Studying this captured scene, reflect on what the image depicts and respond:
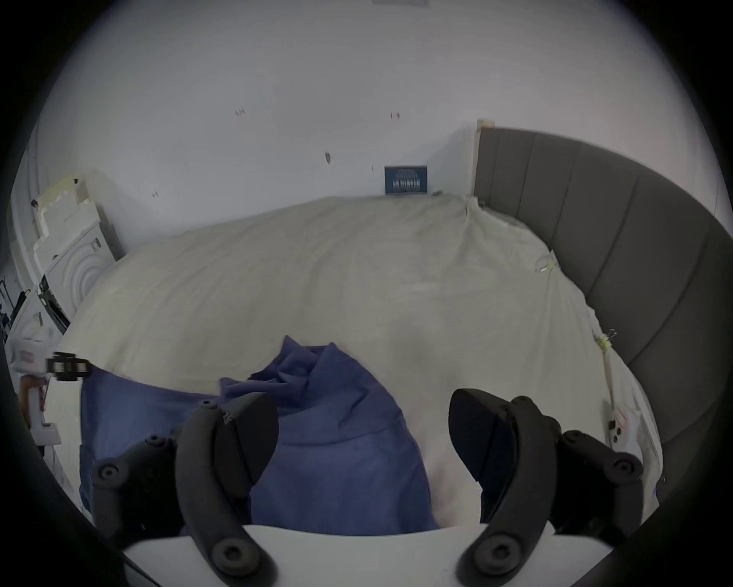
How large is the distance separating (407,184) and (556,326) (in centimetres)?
77.8

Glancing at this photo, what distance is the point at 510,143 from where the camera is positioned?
43.8 centimetres

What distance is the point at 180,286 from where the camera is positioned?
1.401 ft

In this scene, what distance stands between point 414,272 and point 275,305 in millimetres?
252

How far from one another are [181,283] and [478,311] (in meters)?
0.679

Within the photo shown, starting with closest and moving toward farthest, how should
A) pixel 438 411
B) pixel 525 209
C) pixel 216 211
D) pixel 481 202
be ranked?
1. pixel 438 411
2. pixel 525 209
3. pixel 481 202
4. pixel 216 211

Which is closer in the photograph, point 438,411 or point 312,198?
point 438,411

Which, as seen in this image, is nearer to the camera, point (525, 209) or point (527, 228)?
point (527, 228)

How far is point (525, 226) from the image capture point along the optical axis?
418 millimetres

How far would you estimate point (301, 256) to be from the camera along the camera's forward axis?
0.467 metres

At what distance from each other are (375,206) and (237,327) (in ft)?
1.821

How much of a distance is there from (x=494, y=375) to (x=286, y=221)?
69.6 centimetres

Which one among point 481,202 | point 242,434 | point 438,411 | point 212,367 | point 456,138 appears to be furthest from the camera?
point 456,138

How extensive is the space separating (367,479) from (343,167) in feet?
3.036

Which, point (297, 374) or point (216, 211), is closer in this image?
point (297, 374)

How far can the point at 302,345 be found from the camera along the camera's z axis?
0.290m

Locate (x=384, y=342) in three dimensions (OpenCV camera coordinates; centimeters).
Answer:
(2.3, 6.4, 28.2)

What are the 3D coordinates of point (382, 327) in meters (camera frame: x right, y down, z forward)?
(0.022, 0.046, 0.300)

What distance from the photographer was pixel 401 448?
0.172m

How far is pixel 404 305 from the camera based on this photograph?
32.5cm

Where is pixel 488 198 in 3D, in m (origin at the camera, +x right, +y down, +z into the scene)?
(0.416, -0.327, 0.625)

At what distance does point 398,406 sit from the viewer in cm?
20.8

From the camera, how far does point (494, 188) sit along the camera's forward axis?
573mm
